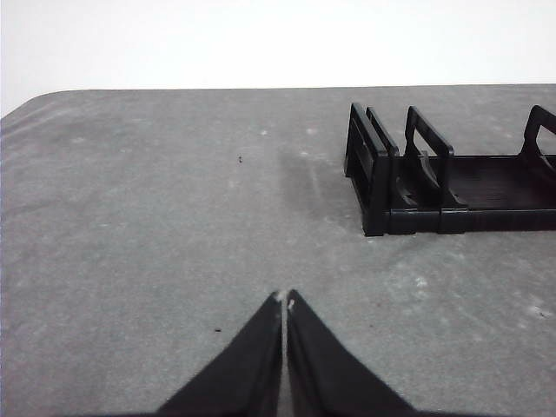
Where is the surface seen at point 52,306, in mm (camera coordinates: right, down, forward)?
(-160, 67, 273)

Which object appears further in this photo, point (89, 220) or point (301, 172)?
point (301, 172)

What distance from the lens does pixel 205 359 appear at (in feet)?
0.780

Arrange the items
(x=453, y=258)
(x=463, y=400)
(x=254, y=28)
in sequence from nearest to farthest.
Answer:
(x=463, y=400) → (x=453, y=258) → (x=254, y=28)

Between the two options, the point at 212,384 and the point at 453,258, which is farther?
the point at 453,258

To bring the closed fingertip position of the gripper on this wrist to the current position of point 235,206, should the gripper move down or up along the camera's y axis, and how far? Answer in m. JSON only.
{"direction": "up", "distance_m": 0.032}

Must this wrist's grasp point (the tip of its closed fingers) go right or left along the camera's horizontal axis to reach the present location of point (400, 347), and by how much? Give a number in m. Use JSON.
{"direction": "right", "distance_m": 0.071}

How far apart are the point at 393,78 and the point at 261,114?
10.96 inches

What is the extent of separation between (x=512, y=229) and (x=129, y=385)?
1.061 feet

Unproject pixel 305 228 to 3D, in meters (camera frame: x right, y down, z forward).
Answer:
(0.018, 0.017, 0.350)

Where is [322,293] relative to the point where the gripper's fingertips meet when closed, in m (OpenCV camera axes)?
(0.026, 0.031, 0.161)

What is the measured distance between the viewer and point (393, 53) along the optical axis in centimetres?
69.1

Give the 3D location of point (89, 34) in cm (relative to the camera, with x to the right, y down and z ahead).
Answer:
(-31.9, -28.6, 64.9)

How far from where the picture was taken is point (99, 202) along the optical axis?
0.384m

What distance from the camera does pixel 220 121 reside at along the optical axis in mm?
569

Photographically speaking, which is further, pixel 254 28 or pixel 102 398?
pixel 254 28

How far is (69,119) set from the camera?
57.5cm

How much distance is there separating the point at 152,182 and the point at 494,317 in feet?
1.098

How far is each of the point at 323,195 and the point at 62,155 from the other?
31.6 centimetres

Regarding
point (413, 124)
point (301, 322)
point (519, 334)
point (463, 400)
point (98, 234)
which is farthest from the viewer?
point (413, 124)

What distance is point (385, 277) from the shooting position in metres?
0.298

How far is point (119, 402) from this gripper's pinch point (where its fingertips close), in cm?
15.0

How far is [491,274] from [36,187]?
0.434 meters

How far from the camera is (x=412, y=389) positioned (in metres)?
0.222

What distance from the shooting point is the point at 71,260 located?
0.314 metres

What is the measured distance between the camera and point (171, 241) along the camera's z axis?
1.100 ft

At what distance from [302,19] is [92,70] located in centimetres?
36.8
